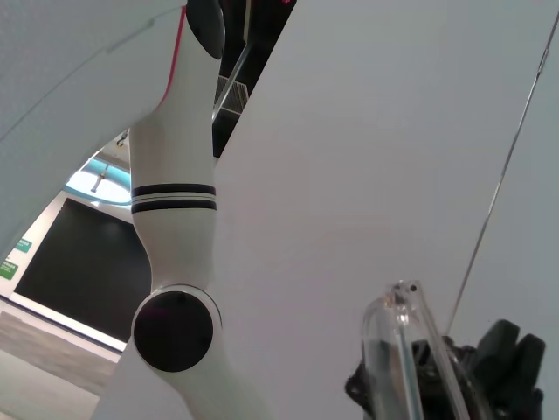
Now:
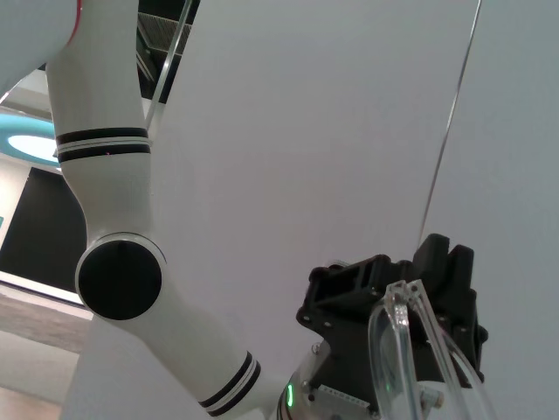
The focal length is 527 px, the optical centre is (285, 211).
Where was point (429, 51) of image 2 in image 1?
[476, 138]
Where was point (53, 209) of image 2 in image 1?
[81, 240]
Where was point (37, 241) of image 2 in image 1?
[60, 270]
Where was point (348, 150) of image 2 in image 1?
[389, 224]
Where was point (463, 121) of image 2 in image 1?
[504, 209]
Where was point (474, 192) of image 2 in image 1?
[511, 281]
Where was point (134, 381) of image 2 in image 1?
out of view
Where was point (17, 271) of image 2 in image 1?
[36, 297]
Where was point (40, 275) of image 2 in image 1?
[58, 303]
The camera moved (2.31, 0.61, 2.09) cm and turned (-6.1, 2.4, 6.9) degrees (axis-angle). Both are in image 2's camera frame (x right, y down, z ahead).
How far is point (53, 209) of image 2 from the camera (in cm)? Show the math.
In image 1: (81, 240)
Lens distortion: small
With the camera's turn undone = (81, 240) rotated by (6.1, -2.4, -6.9) degrees = (57, 210)
Parallax in x = 57 - 53 = 4 px, too small to triangulate
Estimated depth ≈ 501.2 cm
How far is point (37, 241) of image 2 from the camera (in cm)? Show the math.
In image 1: (60, 270)
Lens distortion: small
With the camera's turn undone = (60, 270) rotated by (6.1, -2.4, -6.9) degrees = (41, 242)
Parallax in x = 41 - 37 = 4 px, too small to triangulate
Estimated depth ≈ 497.7 cm
